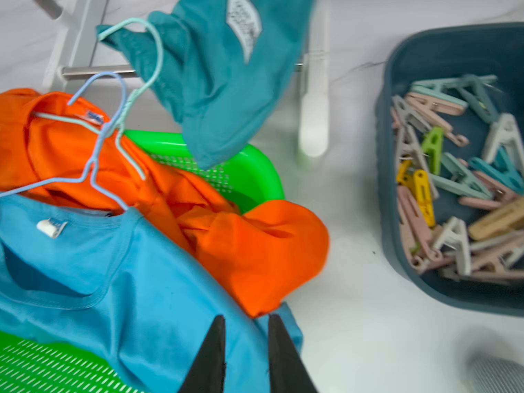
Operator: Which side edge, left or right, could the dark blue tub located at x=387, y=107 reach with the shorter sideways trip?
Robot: Right
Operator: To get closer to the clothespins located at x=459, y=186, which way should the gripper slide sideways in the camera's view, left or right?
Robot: Right
